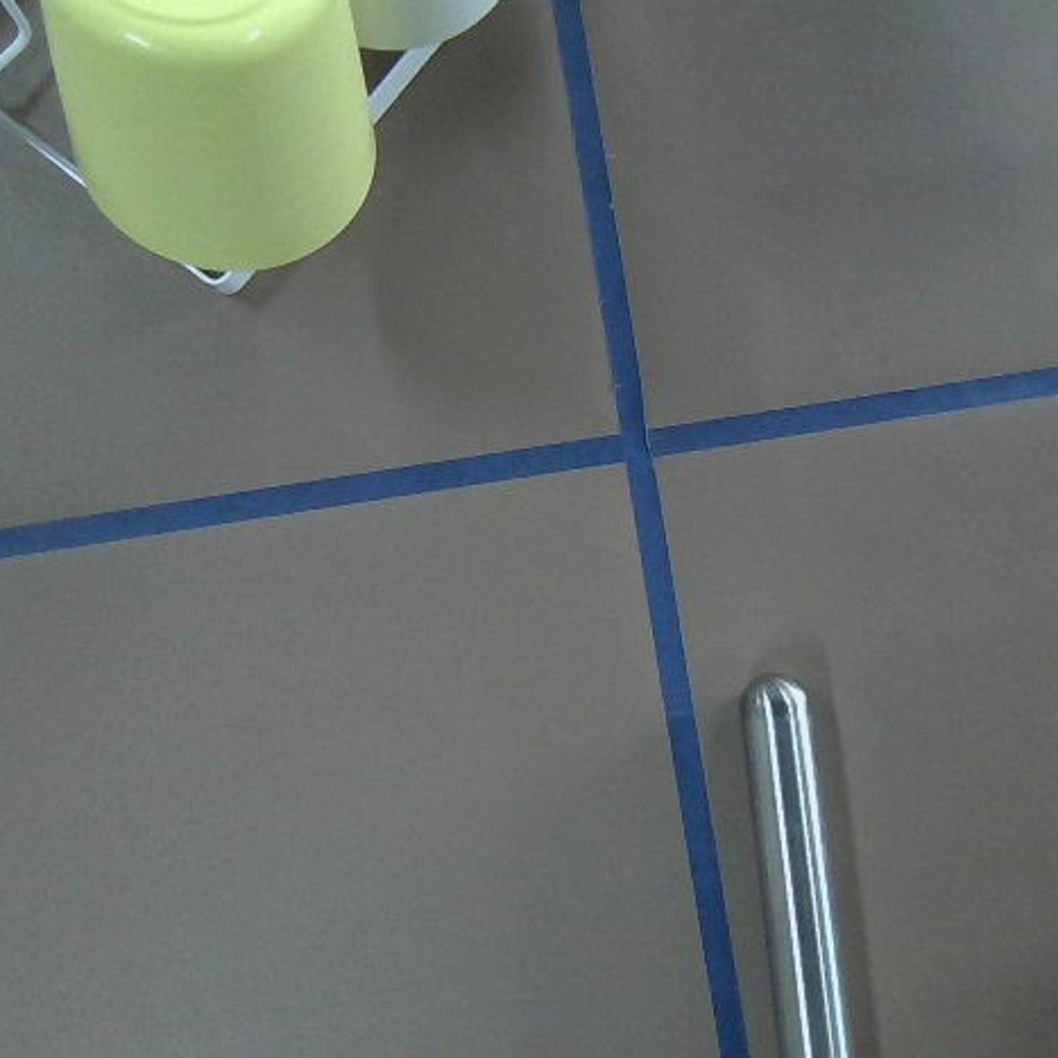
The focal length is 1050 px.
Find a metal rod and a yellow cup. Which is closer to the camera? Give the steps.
Metal rod: at (807, 979), depth ≈ 34.8 cm
Yellow cup: at (214, 94), depth ≈ 22.4 cm
Comparison: 22.4 < 34.8
Closer: yellow cup
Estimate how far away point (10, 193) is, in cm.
35.0
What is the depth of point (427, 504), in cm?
35.5
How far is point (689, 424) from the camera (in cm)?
36.1
